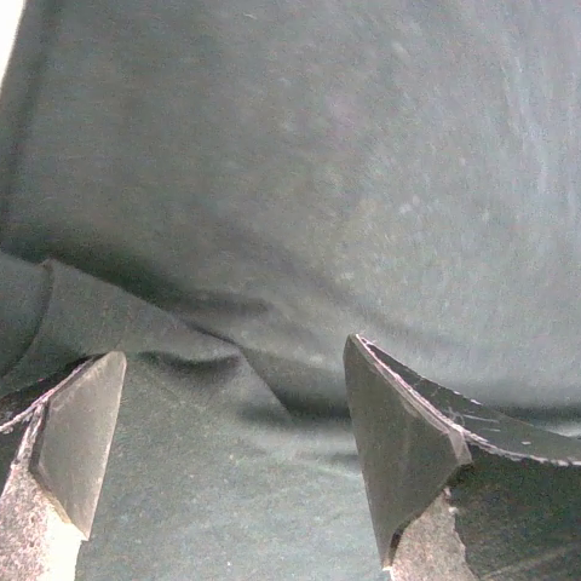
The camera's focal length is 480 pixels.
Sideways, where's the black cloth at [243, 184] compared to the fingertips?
right: 0.005 metres
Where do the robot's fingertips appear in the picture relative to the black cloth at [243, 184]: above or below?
below
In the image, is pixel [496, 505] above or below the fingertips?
below
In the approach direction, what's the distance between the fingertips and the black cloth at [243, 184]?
0.044 metres
